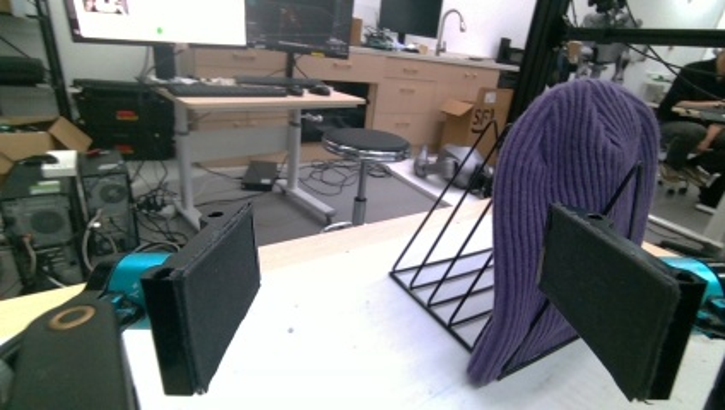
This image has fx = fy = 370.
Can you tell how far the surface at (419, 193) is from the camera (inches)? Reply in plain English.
Along the camera's viewing axis, the surface at (419, 193) is 101.4 in out.
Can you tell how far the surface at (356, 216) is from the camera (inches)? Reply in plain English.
Along the camera's viewing axis, the surface at (356, 216) is 57.8 in out.
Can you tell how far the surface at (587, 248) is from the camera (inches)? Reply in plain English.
Along the camera's viewing axis, the surface at (587, 248) is 3.3 in out.
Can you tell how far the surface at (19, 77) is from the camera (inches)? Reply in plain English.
Along the camera's viewing axis, the surface at (19, 77) is 86.6 in out.
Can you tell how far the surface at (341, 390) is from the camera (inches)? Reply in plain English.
Along the camera's viewing axis, the surface at (341, 390) is 10.9 in out.
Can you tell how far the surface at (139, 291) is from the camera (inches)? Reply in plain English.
Along the camera's viewing axis, the surface at (139, 291) is 2.9 in out.
